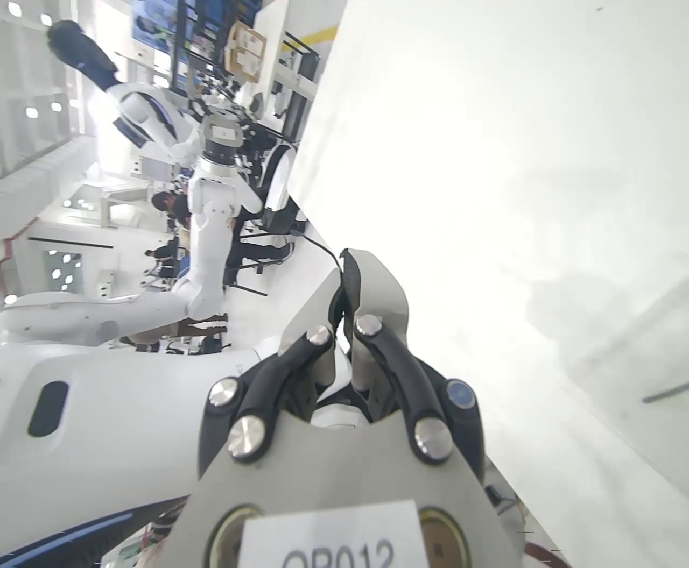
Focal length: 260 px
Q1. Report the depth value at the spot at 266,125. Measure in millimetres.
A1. It's roughly 2490 mm from the lens.

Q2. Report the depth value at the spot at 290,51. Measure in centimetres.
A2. About 206.0 cm.

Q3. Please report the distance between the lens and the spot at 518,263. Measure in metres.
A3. Roughly 0.227 m from the viewpoint.

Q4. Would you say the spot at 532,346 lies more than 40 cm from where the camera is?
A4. No

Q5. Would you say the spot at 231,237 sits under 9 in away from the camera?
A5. No

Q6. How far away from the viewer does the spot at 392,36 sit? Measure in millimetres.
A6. The depth is 399 mm.

